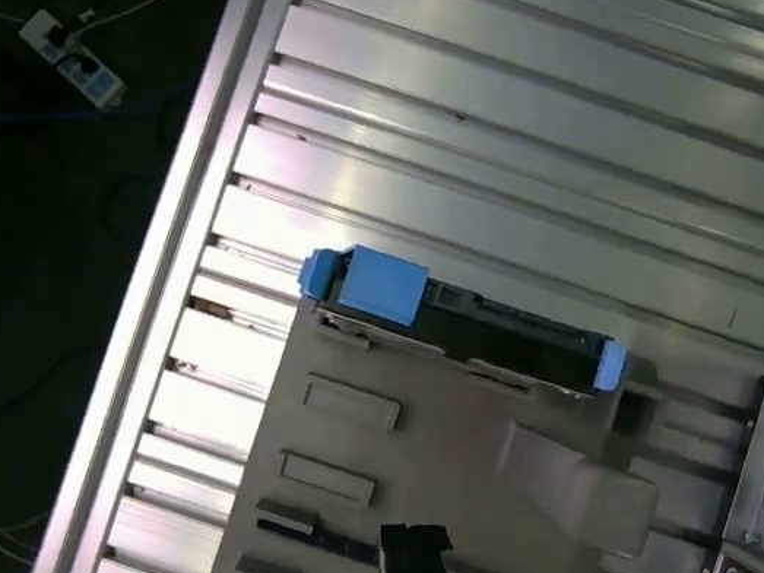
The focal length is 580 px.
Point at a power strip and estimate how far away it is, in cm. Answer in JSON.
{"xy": [69, 60], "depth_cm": 115.0}
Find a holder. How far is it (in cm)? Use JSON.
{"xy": [405, 440], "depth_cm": 33.9}
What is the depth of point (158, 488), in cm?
34.8
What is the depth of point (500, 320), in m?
0.197
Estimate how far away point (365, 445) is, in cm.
33.9
